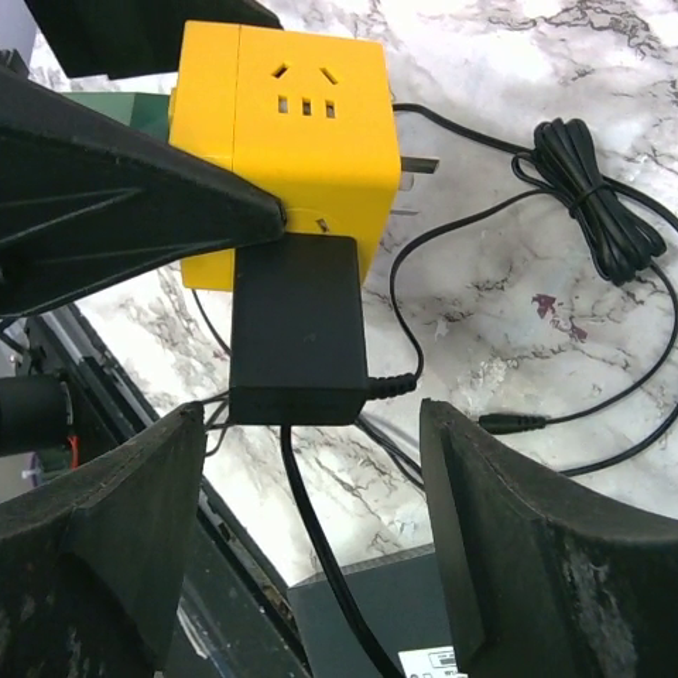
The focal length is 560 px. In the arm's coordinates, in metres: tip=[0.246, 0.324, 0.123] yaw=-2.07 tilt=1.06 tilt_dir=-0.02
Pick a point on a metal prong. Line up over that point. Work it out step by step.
Metal prong: at (421, 165)
Spot straight below the gripper: (314, 415)
Error right in the image ≈ 0.015 m
Error up in the image ≈ 0.073 m
Image right, in the arm's axes = (cos(yaw), sin(yaw)) = (cos(-2.07), sin(-2.07)) = (-0.479, -0.878)
Image up, in the arm's axes = (-sin(yaw), cos(yaw)) = (0.878, -0.479)
Move = error right × image right + error up × image up = 0.015 × (-0.479, -0.878) + 0.073 × (0.878, -0.479) = (0.057, -0.048) m
Goal = tip + move = (0.246, 0.324) + (0.057, -0.048) = (0.303, 0.276) m
Distance to move = √(0.057² + (-0.048)²) = 0.075 m
Lined up already (within 0.02 m)? 0.075 ≥ 0.02, so no
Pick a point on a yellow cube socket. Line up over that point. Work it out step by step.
Yellow cube socket: at (286, 109)
Spot straight below the gripper: (314, 415)
Error right in the image ≈ -0.002 m
Error up in the image ≈ 0.081 m
Image right, in the arm's axes = (cos(yaw), sin(yaw)) = (cos(-2.07), sin(-2.07)) = (-0.479, -0.878)
Image up, in the arm's axes = (-sin(yaw), cos(yaw)) = (0.878, -0.479)
Move = error right × image right + error up × image up = -0.002 × (-0.479, -0.878) + 0.081 × (0.878, -0.479) = (0.072, -0.037) m
Goal = tip + move = (0.246, 0.324) + (0.072, -0.037) = (0.318, 0.287) m
Distance to move = √(0.072² + (-0.037)²) = 0.081 m
Lined up already (within 0.02 m)? 0.081 ≥ 0.02, so no
